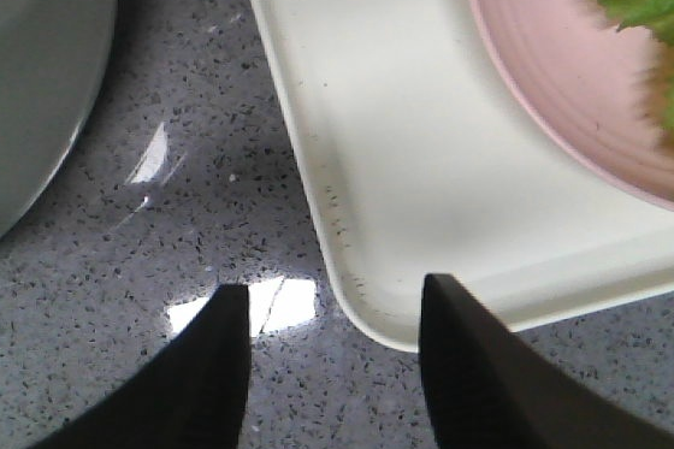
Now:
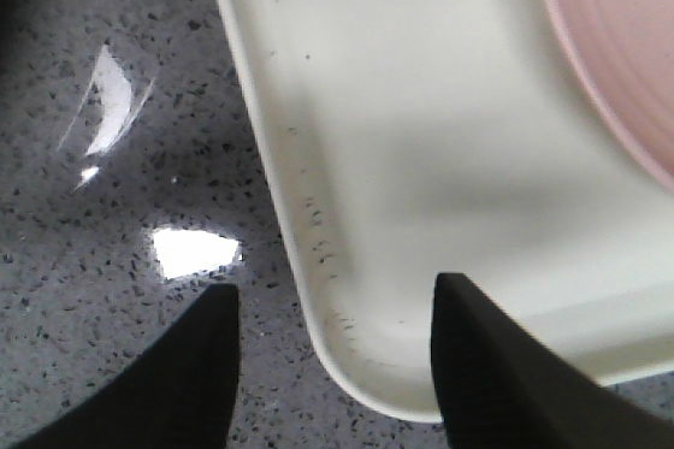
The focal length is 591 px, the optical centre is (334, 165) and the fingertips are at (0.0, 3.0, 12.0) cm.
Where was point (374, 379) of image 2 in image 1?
[380, 322]
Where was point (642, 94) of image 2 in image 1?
[562, 102]
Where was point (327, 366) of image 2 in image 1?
[344, 309]
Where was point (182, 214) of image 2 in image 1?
[235, 202]
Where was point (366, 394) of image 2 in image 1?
[373, 330]
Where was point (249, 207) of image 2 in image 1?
[285, 195]
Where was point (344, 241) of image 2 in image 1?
[355, 220]
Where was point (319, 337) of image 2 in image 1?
[338, 288]
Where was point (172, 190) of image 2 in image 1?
[228, 184]
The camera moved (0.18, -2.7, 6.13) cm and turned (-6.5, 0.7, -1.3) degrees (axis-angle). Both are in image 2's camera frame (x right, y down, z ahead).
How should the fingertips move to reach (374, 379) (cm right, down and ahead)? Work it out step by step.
Match in image 1: (380, 322)
Lens distortion: small
With the camera's turn undone = (380, 322) rotated by (6.5, -0.7, 1.3) degrees = (369, 253)
Shift in y = 253 - 379 = -126 px
Pixels from centre = 253 - 165 = 88 px
Depth = (focal length * move down - pixels from centre * move ahead) / shift = (591 * (-2.7) - 88 * 6.13) / (-126) = (-1595.7 - 539.44) / (-126) = -2135.14 / (-126) = 16.9 cm
Right of the camera = (x - centre x) * depth / focal length = (374 - 334) * 16.9 / 591 = 1.1 cm
Down from the camera = (y - centre y) * depth / focal length = (379 - 165) * 16.9 / 591 = 6.1 cm
Offset = (right, down, depth) - fingertips = (1.1, 6.1, 16.9) - (0.0, 3.0, 12.0) = (1.1, 3.1, 4.9) cm
Between the fingers? no
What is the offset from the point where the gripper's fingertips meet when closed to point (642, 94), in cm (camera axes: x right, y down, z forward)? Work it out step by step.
Match in image 1: (562, 102)
Lens distortion: small
With the camera's turn undone = (562, 102) rotated by (6.5, -0.7, 1.3) degrees = (560, 39)
Shift in x = 560 - 642 = -82 px
Pixels from centre = 560 - 334 = 226 px
Depth = (focal length * move right - pixels from centre * move ahead) / shift = (591 * 0.18 - 226 * 6.13) / (-82) = (106.38 - 1385.38) / (-82) = -1279 / (-82) = 15.6 cm
Right of the camera = (x - centre x) * depth / focal length = (642 - 334) * 15.6 / 591 = 8.1 cm
Down from the camera = (y - centre y) * depth / focal length = (94 - 165) * 15.6 / 591 = -1.9 cm
Offset = (right, down, depth) - fingertips = (8.1, -1.9, 15.6) - (0.0, 3.0, 12.0) = (8.1, -4.9, 3.6) cm
Between the fingers? no
